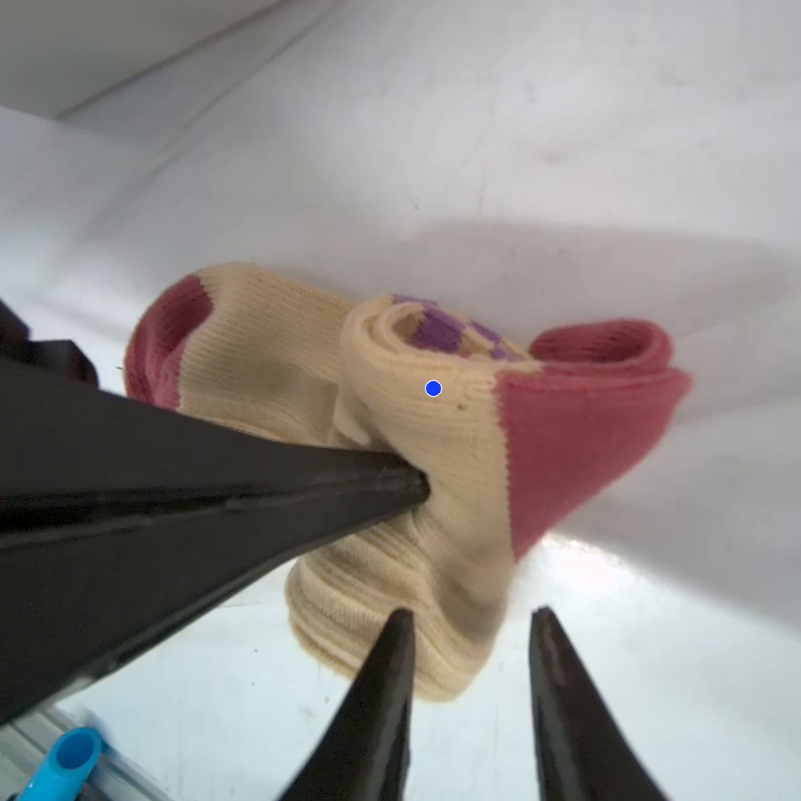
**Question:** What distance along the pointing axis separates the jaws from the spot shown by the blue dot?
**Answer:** Approximately 0.4 inches

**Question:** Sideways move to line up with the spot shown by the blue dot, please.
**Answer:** 0.2 inches left

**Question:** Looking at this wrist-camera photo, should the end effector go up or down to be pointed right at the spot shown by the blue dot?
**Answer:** Up

